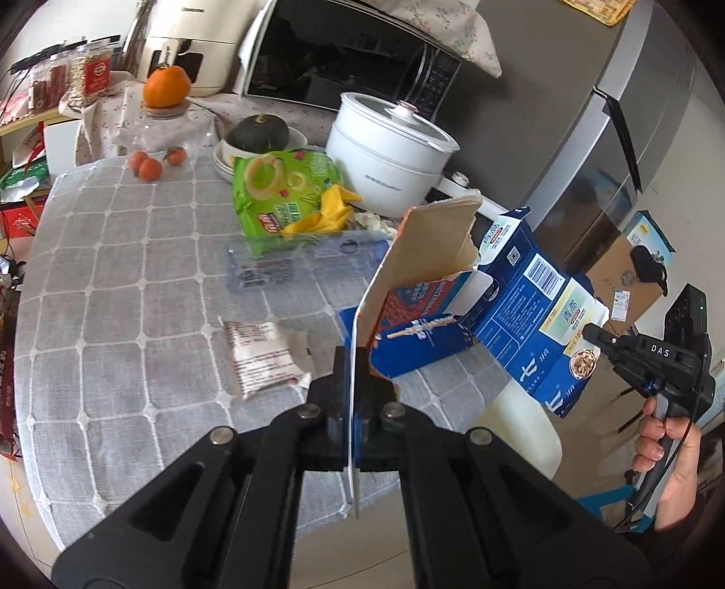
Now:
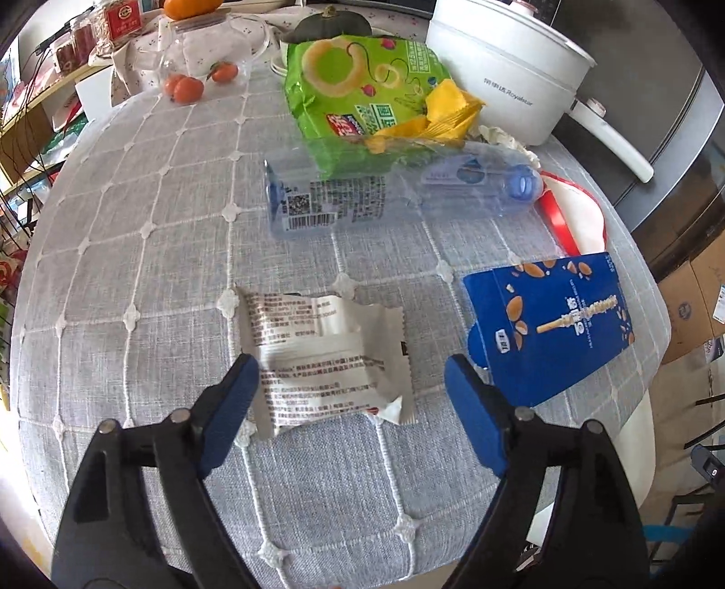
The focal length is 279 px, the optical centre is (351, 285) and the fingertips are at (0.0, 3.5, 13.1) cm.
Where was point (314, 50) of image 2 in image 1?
[252, 166]
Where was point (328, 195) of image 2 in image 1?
[263, 269]
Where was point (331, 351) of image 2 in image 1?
[272, 348]
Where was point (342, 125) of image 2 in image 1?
[267, 221]
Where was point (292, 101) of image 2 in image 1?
[236, 203]
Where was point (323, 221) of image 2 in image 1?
[261, 284]
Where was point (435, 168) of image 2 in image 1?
[324, 248]
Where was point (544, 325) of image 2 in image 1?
[392, 334]
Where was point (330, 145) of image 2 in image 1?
[260, 238]
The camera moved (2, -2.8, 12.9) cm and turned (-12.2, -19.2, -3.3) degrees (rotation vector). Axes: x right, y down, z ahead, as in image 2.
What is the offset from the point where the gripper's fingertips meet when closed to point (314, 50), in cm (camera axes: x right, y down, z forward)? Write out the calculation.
In image 1: (252, 166)
Lens distortion: too large to triangulate
Estimated depth ≈ 16.7 cm
Right of the camera ≈ -3.0 cm
Down from the camera ≈ -19.2 cm
Offset = (right, down, depth) - fingertips = (-3.0, -19.2, 16.7) - (0.0, 3.5, 13.1) = (-3.0, -22.7, 3.6) cm
Would closing now pinch that exact spot? no
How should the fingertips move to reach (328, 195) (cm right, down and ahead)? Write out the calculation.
In image 1: (263, 269)
Lens distortion: too large to triangulate
Estimated depth ≈ 14.0 cm
Right of the camera ≈ -1.2 cm
Down from the camera ≈ -4.7 cm
Offset = (right, down, depth) - fingertips = (-1.2, -4.7, 14.0) - (0.0, 3.5, 13.1) = (-1.2, -8.2, 0.9) cm
Would closing now pinch that exact spot? no
